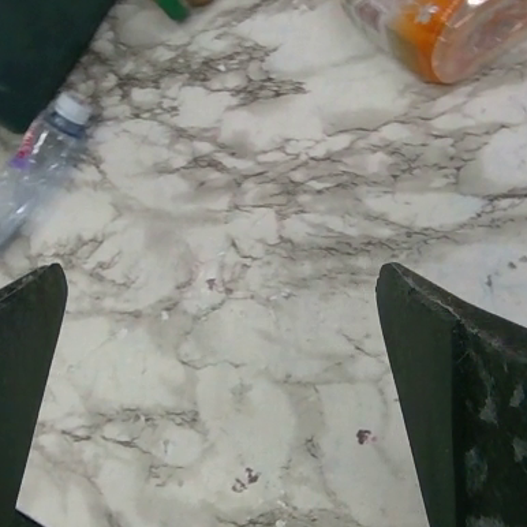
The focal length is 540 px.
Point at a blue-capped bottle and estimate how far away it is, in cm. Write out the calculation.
Location: (51, 146)
Edge pixels: (9, 161), (51, 194)
Size in the image = √((51 − 9)² + (194 − 161)²) = 53 px
Real size ≈ 5.1 cm
Distance from the camera = focal length × real size ÷ size in the image = 540 × 5.1 ÷ 53 = 52.0 cm
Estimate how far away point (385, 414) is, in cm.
32.3
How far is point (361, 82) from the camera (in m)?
0.411
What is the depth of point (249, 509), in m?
0.340
